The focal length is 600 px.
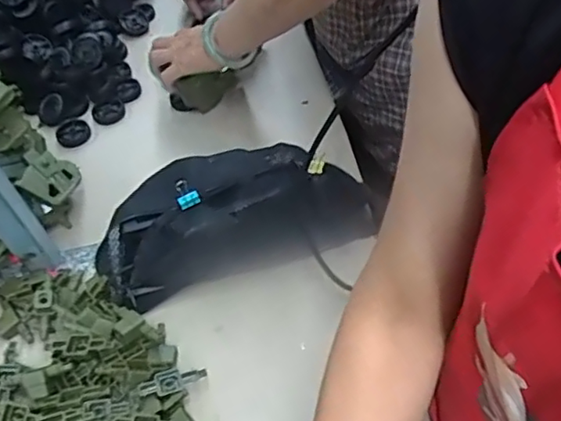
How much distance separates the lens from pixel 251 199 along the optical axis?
61.1 cm

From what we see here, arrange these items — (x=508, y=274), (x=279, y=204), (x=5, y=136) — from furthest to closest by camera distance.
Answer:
(x=5, y=136) > (x=279, y=204) > (x=508, y=274)

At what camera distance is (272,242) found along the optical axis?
2.058 ft

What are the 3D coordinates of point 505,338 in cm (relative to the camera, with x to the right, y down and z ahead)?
(8.5, 4.8, 22.3)

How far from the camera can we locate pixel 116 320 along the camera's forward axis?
582mm

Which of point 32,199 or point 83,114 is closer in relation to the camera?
point 32,199

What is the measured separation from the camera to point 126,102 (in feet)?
2.783

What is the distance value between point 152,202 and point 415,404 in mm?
361

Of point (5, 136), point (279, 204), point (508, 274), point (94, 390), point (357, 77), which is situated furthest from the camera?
point (357, 77)

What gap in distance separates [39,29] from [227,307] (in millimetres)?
537

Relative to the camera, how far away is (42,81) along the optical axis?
865mm

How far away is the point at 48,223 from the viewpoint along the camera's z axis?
2.309ft

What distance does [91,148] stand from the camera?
0.805 metres

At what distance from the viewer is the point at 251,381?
0.601 meters

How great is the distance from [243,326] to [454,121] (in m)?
0.407

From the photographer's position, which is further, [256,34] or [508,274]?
[256,34]

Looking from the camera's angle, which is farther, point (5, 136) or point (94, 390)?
point (5, 136)

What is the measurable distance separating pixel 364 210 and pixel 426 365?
30.1 cm

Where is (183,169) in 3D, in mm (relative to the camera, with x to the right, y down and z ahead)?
(-104, -44, 655)

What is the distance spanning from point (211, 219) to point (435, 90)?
365 millimetres

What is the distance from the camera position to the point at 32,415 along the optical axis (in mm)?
540

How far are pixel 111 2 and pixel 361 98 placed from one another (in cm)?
43.6

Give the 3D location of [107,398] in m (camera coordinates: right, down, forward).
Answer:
(-0.155, 0.169, 0.549)
